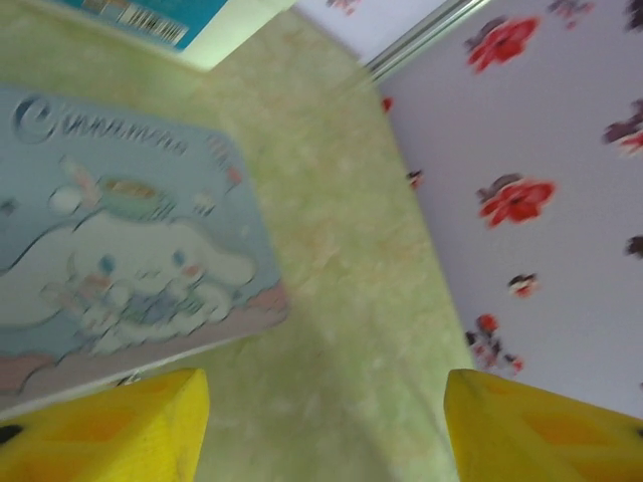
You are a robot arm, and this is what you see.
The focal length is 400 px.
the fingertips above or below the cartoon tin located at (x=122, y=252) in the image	below
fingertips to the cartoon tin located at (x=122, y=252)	12 centimetres
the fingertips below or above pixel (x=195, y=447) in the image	above
